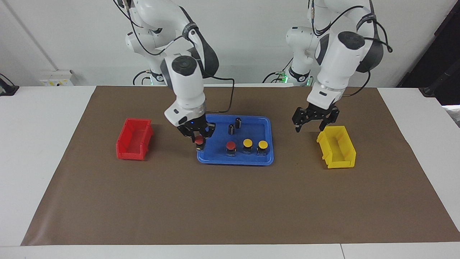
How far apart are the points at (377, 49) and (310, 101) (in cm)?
23.0
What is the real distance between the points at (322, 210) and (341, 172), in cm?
19.9
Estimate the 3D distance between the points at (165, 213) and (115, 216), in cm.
18.7
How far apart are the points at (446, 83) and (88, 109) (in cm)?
189.6
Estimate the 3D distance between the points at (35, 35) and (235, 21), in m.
1.451
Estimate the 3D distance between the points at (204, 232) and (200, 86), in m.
0.529
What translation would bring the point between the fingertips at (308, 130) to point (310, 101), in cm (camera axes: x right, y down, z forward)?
-5.6, -8.3, -16.8
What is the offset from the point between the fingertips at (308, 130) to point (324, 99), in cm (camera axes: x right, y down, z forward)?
-2.1, -8.9, -18.4
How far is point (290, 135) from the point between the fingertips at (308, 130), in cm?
26.1
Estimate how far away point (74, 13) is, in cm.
148.6
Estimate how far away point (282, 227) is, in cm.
82.0
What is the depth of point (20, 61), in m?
1.754
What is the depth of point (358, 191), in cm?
90.3
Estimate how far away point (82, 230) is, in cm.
80.3
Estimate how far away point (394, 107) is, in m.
1.186
